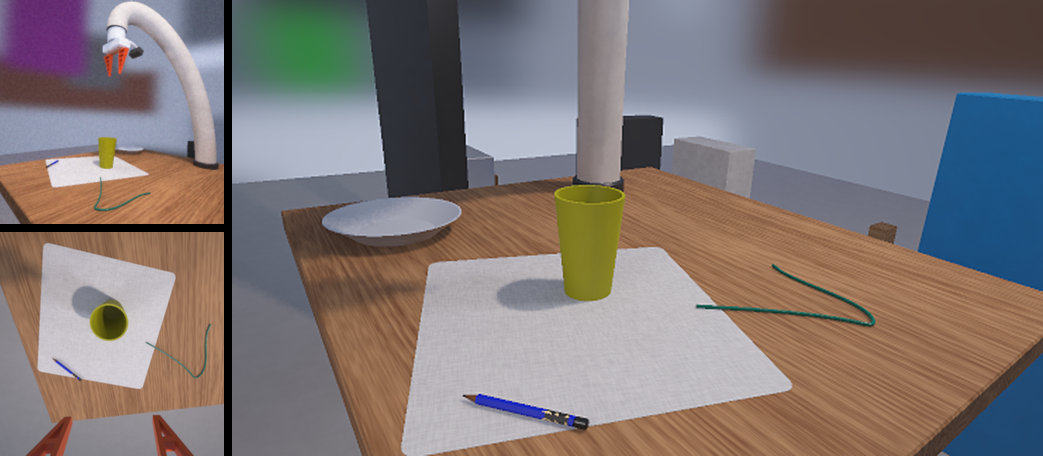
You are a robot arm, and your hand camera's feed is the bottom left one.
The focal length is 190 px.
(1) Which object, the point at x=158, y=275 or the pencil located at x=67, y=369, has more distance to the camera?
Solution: pencil located at x=67, y=369
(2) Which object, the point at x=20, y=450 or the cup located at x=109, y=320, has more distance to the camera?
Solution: point at x=20, y=450
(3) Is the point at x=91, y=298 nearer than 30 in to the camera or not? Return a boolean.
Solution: true
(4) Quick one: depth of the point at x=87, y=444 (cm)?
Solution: 183.7
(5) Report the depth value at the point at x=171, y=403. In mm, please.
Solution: 514
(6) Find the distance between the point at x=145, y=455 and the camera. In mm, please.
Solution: 1863
